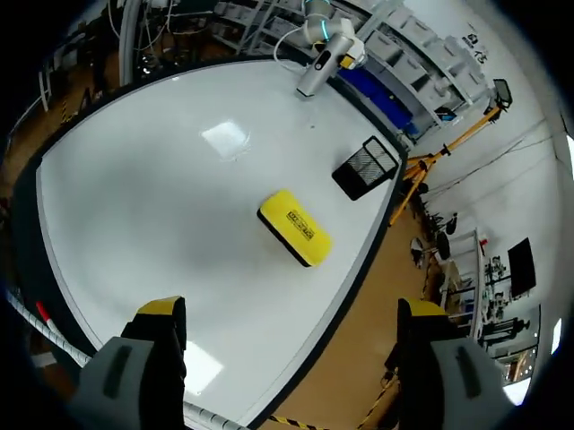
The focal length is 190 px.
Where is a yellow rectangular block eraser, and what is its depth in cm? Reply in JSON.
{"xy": [282, 212], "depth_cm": 24.7}
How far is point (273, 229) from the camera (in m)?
0.24
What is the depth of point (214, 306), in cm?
19.1
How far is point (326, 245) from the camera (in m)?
0.26
